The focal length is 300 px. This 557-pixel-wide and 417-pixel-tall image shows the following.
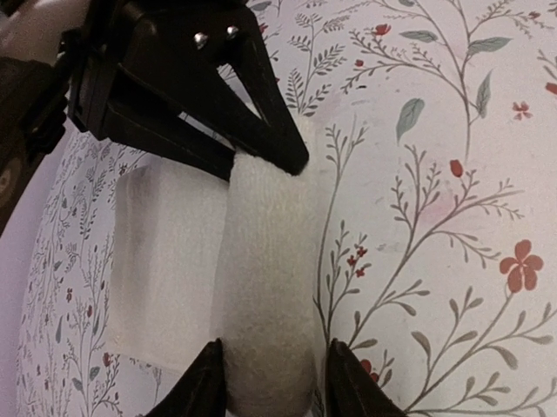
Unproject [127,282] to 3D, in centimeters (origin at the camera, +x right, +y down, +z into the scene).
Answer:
(-10.1, 5.3, 18.0)

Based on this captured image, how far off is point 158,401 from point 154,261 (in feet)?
0.29

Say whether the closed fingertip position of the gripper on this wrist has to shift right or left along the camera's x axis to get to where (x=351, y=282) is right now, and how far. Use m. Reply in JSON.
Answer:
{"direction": "right", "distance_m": 0.030}

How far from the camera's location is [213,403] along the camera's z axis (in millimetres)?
69

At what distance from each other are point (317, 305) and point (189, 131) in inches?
3.49

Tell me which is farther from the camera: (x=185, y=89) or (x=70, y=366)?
(x=70, y=366)

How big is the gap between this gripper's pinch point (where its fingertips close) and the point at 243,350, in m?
0.01

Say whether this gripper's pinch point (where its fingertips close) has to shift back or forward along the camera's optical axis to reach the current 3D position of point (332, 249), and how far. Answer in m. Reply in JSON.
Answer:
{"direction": "forward", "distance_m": 0.031}

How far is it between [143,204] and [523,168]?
0.21m

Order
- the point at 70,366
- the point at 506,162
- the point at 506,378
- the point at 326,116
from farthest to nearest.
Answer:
1. the point at 70,366
2. the point at 326,116
3. the point at 506,162
4. the point at 506,378

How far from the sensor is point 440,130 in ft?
0.38

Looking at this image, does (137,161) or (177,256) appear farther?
(137,161)

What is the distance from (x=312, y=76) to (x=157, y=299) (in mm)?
164

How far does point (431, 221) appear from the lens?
0.11 meters

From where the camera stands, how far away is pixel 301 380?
0.308 ft

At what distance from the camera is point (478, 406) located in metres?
0.07

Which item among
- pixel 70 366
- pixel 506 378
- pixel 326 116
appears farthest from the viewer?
pixel 70 366

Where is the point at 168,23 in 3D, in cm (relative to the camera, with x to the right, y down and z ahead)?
(-3.6, -6.1, 8.2)

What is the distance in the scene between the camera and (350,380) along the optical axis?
6.7 centimetres

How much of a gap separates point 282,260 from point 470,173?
0.275 ft

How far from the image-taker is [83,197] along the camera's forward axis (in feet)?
0.98

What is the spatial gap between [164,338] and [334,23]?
0.23 meters

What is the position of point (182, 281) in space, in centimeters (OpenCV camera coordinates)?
(-5.1, 4.2, 15.2)

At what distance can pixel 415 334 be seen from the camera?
0.09 metres

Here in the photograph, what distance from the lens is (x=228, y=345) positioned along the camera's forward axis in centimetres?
9.7

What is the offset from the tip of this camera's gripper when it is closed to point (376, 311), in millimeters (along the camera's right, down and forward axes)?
(38, -11, 11)

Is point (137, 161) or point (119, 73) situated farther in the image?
point (137, 161)
